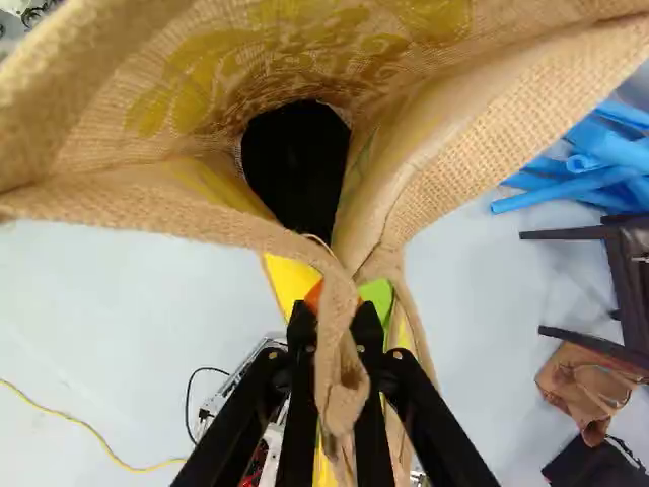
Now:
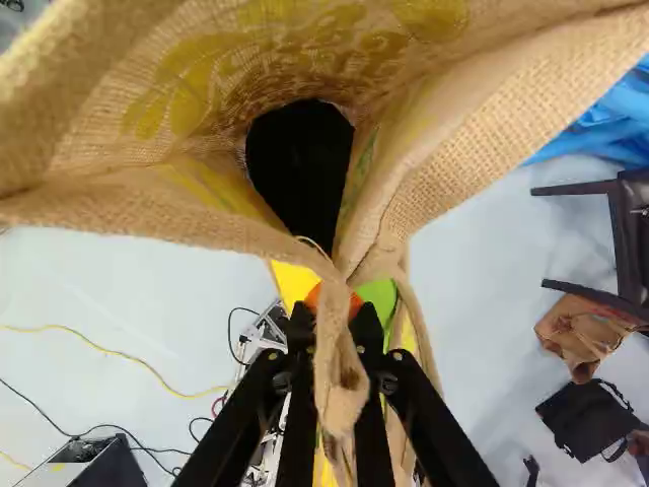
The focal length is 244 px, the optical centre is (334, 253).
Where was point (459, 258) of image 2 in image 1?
[453, 303]
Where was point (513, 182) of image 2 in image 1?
[501, 225]
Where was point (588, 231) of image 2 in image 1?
[582, 277]
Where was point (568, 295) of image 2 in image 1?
[566, 343]
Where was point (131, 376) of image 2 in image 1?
[72, 443]
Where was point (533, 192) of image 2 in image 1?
[523, 236]
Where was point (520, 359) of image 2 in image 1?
[523, 415]
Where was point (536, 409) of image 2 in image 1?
[543, 471]
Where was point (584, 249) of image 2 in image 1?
[578, 294]
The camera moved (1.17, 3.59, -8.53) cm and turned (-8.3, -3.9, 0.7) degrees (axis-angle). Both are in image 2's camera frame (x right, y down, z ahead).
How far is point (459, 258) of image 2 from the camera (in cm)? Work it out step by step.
In image 1: (453, 303)
Lens distortion: small
Corrected for the turn = (453, 303) rotated by (8.3, 3.9, -0.7) degrees = (472, 267)
Parallax in x = 472 − 459 = 13 px
Pixels from centre = 472 − 334 = 138 px
Depth = (focal length × move right − pixels from centre × move ahead) ÷ parallax = (244 × 1.17 − 138 × (-8.53)) ÷ 13 = (285.48 − (-1177.14)) ÷ 13 = 1462.62 ÷ 13 = 112.5 cm
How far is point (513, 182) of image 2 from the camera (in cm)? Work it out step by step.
In image 1: (501, 225)
Lens distortion: small
Corrected for the turn = (501, 225) rotated by (8.3, 3.9, -0.7) degrees = (532, 183)
Parallax in x = 532 − 513 = 19 px
Pixels from centre = 532 − 334 = 198 px
Depth = (focal length × move right − pixels from centre × move ahead) ÷ parallax = (244 × 1.17 − 198 × (-8.53)) ÷ 19 = (285.48 − (-1688.94)) ÷ 19 = 1974.42 ÷ 19 = 103.9 cm
